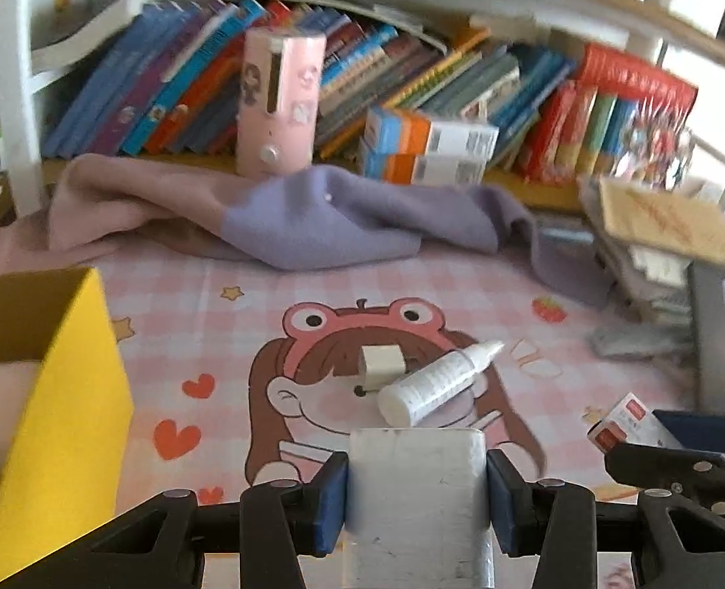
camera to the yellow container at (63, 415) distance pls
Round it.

Approximately 8 in.

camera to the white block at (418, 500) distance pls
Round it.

Approximately 4 in.

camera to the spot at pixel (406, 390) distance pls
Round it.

Approximately 12 in.

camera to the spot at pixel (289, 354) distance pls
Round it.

Approximately 15 in.

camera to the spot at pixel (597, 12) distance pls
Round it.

Approximately 21 in.

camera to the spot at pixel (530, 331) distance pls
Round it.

Approximately 17 in.

